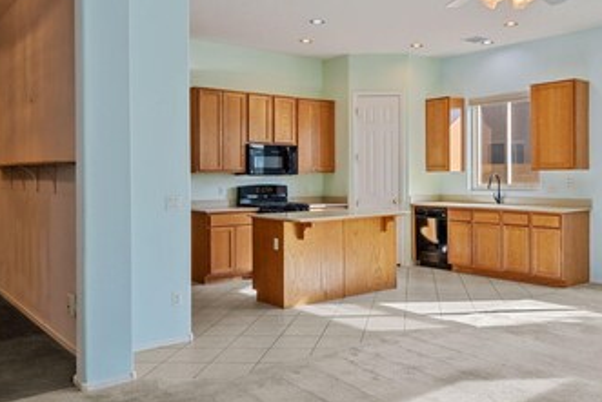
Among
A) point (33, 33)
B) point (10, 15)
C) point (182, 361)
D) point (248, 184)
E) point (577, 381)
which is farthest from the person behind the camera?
point (248, 184)

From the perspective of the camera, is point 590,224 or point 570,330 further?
point 590,224

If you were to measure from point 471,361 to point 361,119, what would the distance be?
4878 millimetres

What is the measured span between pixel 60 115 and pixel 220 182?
141 inches

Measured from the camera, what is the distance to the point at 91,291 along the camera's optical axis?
3.80 m

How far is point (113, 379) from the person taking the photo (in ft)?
12.8

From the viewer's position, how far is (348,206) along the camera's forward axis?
27.3 ft

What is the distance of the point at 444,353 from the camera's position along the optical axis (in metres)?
4.13

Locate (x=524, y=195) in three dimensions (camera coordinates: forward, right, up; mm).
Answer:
(7270, 2937, 70)

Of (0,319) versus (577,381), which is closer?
(577,381)

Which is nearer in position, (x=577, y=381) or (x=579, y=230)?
(x=577, y=381)

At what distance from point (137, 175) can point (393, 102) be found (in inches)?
181

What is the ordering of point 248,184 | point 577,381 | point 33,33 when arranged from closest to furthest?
point 577,381 → point 33,33 → point 248,184

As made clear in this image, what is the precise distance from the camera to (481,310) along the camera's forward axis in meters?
5.42

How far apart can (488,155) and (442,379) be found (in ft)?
16.3

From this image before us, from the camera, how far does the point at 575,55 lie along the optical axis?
6.57 meters

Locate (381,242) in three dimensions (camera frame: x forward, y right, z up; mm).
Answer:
(6479, 918, -465)

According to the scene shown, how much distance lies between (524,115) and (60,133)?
5559mm

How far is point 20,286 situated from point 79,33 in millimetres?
3229

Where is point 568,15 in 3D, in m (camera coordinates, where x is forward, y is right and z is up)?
(5.80, 2.86, 1.99)

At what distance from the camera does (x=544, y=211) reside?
6376 millimetres

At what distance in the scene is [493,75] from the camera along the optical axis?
763cm

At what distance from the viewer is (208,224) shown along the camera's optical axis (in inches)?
286
